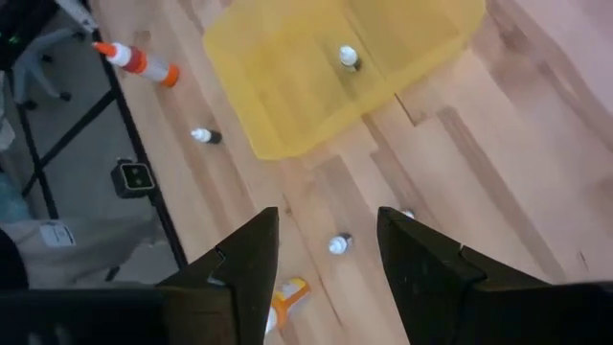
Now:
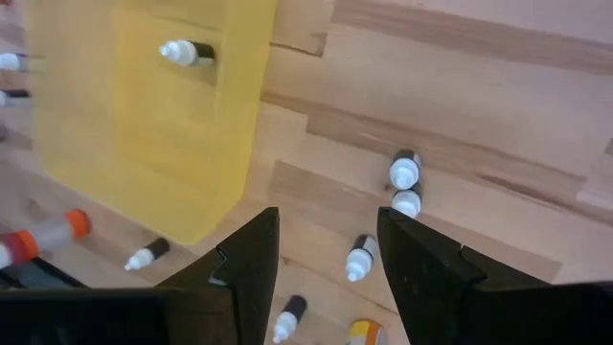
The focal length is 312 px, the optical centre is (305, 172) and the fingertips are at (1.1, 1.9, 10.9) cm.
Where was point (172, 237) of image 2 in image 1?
[253, 145]
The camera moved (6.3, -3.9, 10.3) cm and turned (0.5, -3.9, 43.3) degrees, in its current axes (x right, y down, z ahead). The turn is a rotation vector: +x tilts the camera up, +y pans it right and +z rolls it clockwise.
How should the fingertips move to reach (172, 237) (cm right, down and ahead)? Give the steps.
In image 1: (253, 145)
Lens distortion: small
With the camera's turn undone = (253, 145) rotated by (-0.5, 3.9, -43.3) degrees = (269, 183)
Shift in x = 269 − 172 = 97 px
Pixels from centre = 269 − 305 = -36 px
Depth = (focal length × move right − pixels from centre × move ahead) / shift = (312 × 6.3 − (-36) × 10.3) / 97 = (1965.6 − (-370.8)) / 97 = 2336.4 / 97 = 24.1 cm
Right of the camera = (x − centre x) × depth / focal length = (172 − 305) × 24.1 / 312 = -10.3 cm
Down from the camera = (y − centre y) × depth / focal length = (237 − 172) × 24.1 / 312 = 5.0 cm
Offset = (right, down, depth) − fingertips = (-10.3, 5.0, 24.1) − (1.1, 1.9, 10.9) = (-11.4, 3.1, 13.2) cm
If I closed now, would that point be between the fingertips? no
